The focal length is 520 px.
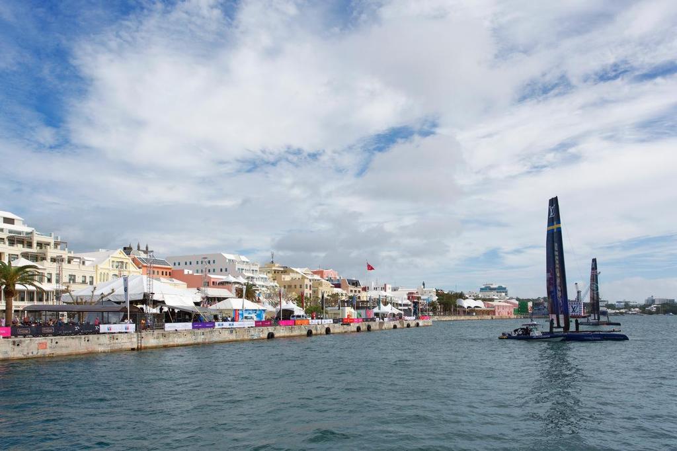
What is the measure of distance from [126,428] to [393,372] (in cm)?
2405

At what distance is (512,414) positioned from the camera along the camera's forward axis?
2716 centimetres

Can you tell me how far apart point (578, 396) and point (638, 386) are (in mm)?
7092

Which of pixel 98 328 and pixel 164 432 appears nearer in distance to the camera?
pixel 164 432

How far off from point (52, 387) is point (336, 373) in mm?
20332

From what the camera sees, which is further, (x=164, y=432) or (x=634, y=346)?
(x=634, y=346)

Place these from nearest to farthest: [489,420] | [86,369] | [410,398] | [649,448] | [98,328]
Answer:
[649,448]
[489,420]
[410,398]
[86,369]
[98,328]

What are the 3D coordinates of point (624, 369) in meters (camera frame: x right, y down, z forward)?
(24.67, 12.41, 44.91)

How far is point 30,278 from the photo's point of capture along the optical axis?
61312 millimetres

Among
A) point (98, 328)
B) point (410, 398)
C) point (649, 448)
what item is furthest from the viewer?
point (98, 328)

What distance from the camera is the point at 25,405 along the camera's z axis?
28.9 m

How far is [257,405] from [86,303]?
53.6m

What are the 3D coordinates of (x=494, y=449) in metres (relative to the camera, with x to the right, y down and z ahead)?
(6.38, 9.14, 21.25)

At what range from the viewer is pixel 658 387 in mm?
36031

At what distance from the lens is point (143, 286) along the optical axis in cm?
7106

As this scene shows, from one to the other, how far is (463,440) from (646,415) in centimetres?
1199

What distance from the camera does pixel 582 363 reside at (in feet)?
159

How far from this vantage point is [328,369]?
44.7 m

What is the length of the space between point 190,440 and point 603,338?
67.6 m

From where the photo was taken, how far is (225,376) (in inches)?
1581

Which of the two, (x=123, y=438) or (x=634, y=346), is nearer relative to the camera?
(x=123, y=438)

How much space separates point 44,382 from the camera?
35594 millimetres

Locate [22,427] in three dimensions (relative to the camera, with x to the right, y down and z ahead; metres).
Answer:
(-14.88, 9.50, 24.48)
